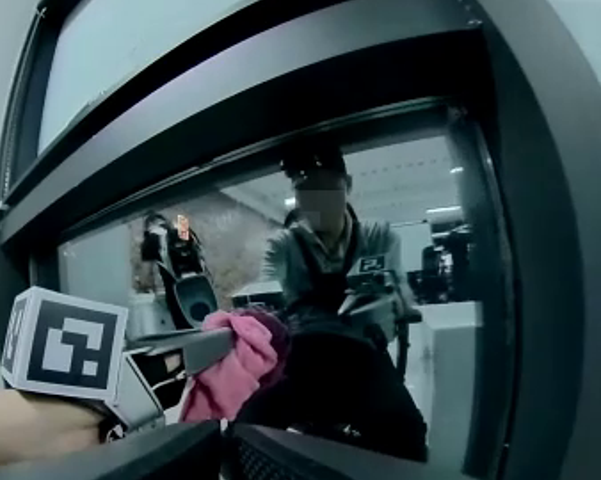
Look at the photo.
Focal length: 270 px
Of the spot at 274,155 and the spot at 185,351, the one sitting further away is the spot at 274,155.
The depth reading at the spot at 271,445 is 7.4cm.
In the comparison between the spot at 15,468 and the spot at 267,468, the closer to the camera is the spot at 15,468.
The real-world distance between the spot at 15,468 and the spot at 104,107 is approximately 40.9cm.
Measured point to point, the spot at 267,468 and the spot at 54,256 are 77.4cm apart.
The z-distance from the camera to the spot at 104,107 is 29.3cm.
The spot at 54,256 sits 51.7cm from the camera.
